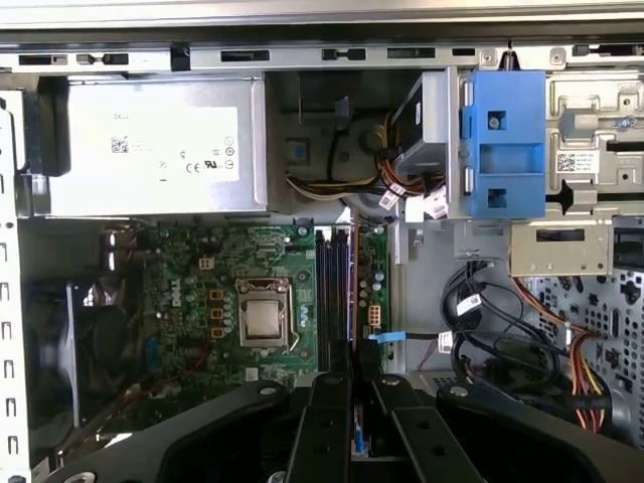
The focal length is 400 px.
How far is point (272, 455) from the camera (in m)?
0.108
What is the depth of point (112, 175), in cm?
23.2
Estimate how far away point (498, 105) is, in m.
0.218
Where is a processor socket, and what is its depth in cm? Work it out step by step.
Pixel: (265, 299)
Edges: (264, 278), (270, 347)
Span in pixels = √((270 − 264)² + (347 − 278)²) = 69 px
Real span ≈ 6.6 cm
Depth = focal length × real span ÷ span in pixels = 400 × 6.6 ÷ 69 = 38.3 cm
